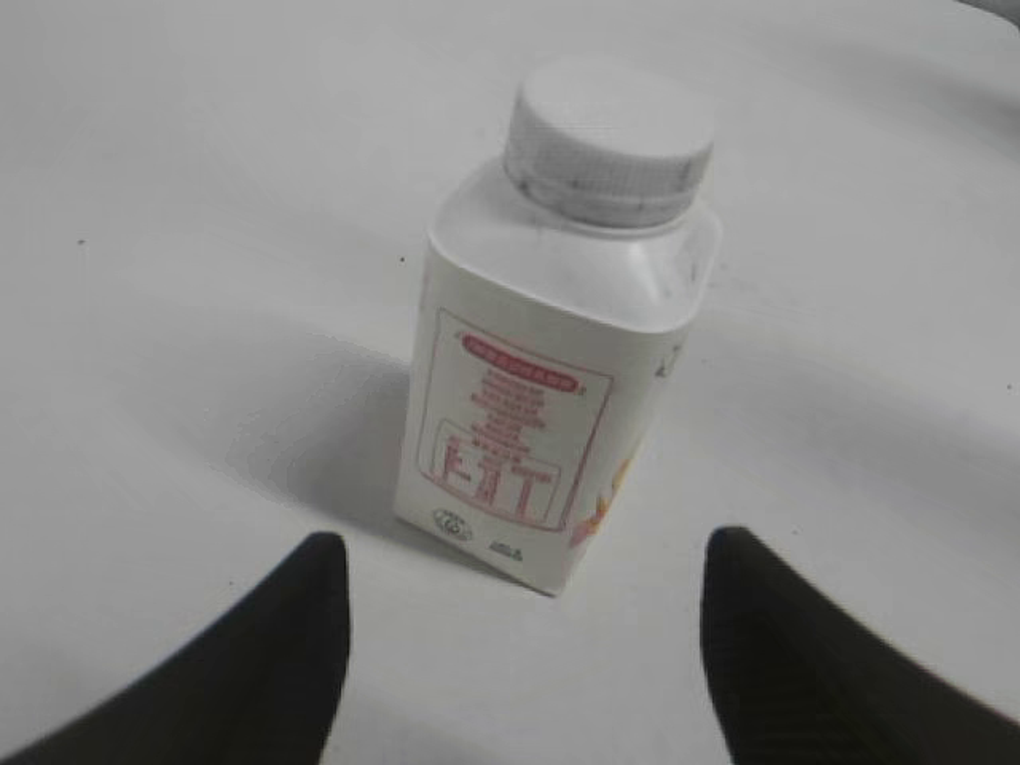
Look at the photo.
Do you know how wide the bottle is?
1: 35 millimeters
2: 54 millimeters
2
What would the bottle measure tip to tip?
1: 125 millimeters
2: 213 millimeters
1
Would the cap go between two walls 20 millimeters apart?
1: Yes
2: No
2
